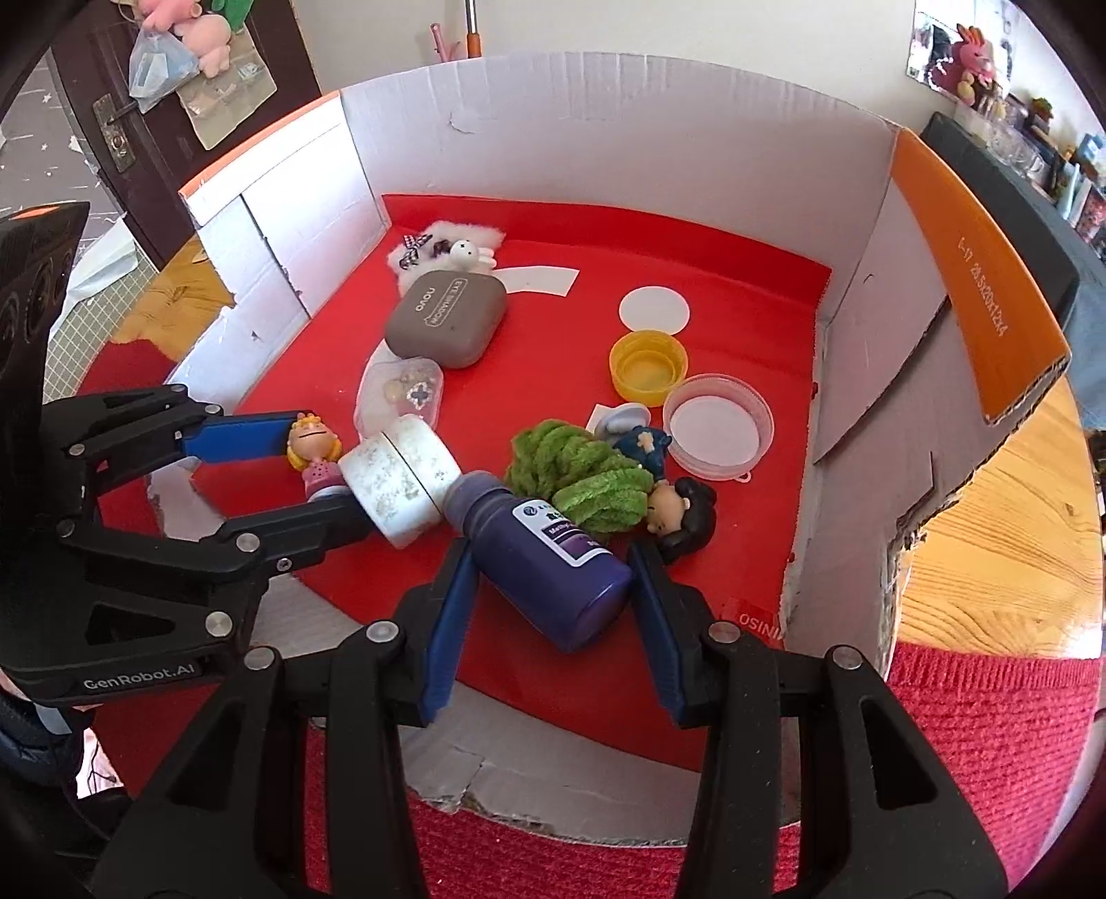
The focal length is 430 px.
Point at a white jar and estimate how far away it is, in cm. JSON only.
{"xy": [400, 478], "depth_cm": 11.8}
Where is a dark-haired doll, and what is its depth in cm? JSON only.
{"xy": [681, 516], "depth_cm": 11.8}
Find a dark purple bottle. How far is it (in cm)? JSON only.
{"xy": [554, 575], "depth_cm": 9.7}
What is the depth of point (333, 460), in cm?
14.9
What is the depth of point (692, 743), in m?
0.10
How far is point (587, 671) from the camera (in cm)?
11.3
